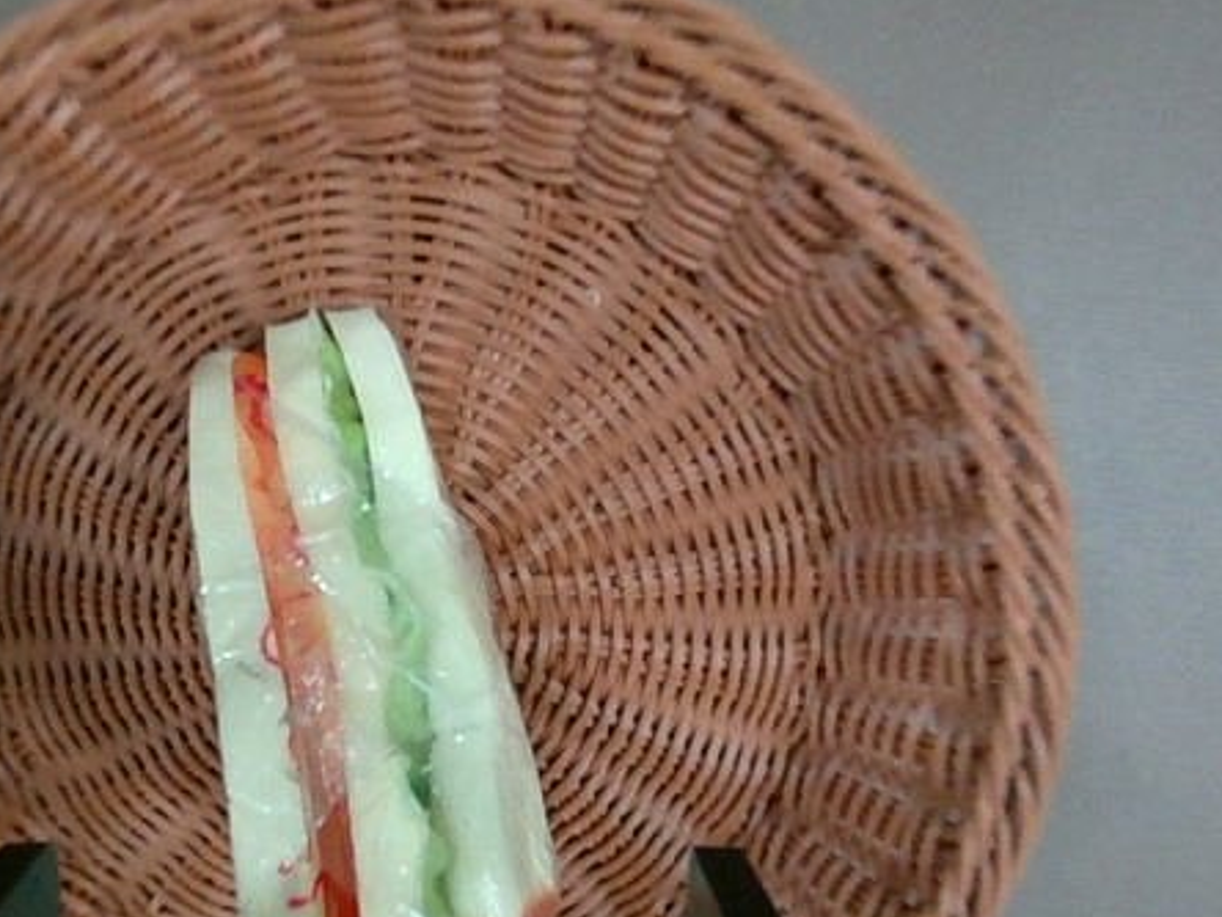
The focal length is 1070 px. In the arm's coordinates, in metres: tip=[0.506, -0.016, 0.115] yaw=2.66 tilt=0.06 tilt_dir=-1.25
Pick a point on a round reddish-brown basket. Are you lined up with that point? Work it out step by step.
Round reddish-brown basket: at (719, 367)
Where the gripper would land: (385, 851)
Gap right in the picture: about 0.071 m
Gap up in the picture: about 0.076 m
Picture right, in the arm's axes = (cos(yaw), sin(yaw)) = (cos(2.66), sin(2.66)) = (-0.886, 0.463)
Picture up, in the arm's axes = (-sin(yaw), cos(yaw)) = (-0.463, -0.886)
Move = gap right * picture right + gap up * picture up = 0.071 * (-0.886, 0.463) + 0.076 * (-0.463, -0.886) = (-0.098, -0.034) m
New position = tip + move = (0.506, -0.016) + (-0.098, -0.034) = (0.408, -0.050) m
Distance to move = sqrt((-0.098)^2 + (-0.034)^2) = 0.104 m
Lined up (within 0.02 m)? 0.104 >= 0.02, so no
